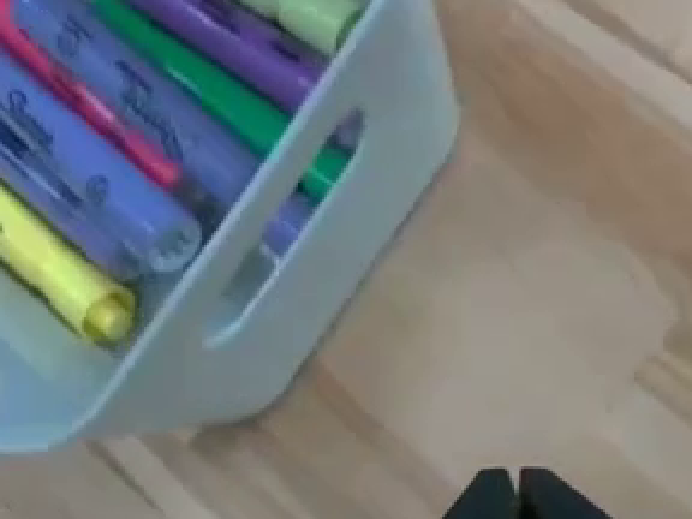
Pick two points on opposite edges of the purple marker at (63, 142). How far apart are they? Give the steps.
Actual size ≈ 1.7 cm
Edges: (45, 163), (83, 120)
Apparent size = √((83 − 45)² + (163 − 120)²) = 57 px
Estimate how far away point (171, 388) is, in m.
0.163
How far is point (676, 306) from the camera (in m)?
0.201
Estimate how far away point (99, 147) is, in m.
0.214
